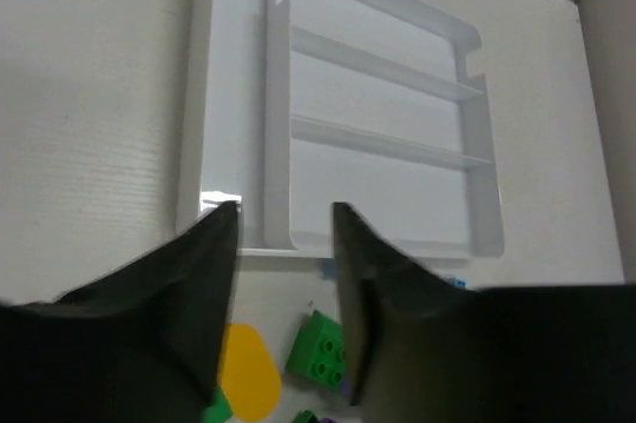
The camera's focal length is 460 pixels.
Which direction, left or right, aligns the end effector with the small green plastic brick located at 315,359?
right

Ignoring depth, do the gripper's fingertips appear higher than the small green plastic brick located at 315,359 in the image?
yes

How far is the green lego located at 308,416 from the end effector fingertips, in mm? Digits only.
248

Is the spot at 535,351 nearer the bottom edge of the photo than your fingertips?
yes

